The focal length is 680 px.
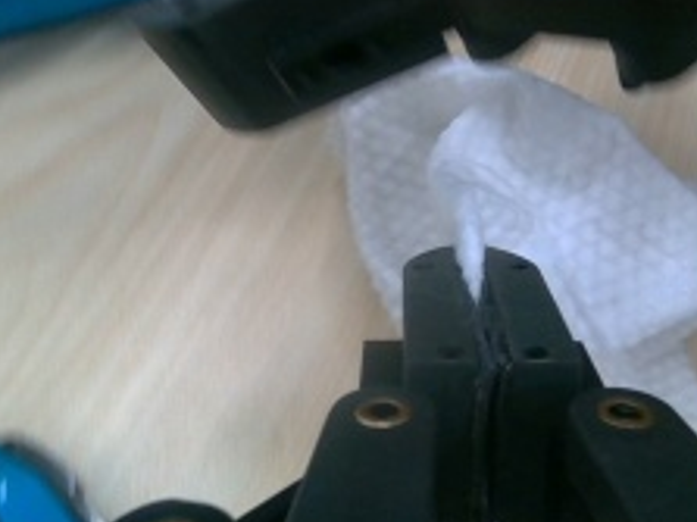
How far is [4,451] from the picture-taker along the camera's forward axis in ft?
0.405

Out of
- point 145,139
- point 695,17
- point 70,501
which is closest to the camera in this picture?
point 695,17

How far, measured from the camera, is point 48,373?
151mm

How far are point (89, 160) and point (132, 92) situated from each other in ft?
0.088

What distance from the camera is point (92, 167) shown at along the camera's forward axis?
0.181 meters

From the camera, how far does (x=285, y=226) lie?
7.02 inches

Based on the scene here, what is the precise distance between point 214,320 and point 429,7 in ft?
0.306

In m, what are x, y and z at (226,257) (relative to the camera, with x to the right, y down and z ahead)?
(-0.030, -0.001, 0.171)

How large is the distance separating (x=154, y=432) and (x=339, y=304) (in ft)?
0.167

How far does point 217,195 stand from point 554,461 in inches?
5.23

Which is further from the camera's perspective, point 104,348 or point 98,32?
point 98,32

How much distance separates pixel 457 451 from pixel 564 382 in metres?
0.013

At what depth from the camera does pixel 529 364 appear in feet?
0.211

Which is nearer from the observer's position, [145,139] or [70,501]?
[70,501]

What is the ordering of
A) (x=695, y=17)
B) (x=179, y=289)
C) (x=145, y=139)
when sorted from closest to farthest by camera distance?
(x=695, y=17) → (x=179, y=289) → (x=145, y=139)

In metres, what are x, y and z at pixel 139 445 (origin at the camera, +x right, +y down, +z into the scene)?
(-0.043, 0.038, 0.145)

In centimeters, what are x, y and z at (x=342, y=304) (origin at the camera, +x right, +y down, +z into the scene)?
(-0.1, 1.1, 16.8)

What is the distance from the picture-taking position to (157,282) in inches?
6.50

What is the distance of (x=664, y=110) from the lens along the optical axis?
0.737 feet

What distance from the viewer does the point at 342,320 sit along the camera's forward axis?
166mm

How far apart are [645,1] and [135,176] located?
13.5 centimetres

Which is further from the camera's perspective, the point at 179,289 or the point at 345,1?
the point at 179,289

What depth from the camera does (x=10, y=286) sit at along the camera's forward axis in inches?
6.32
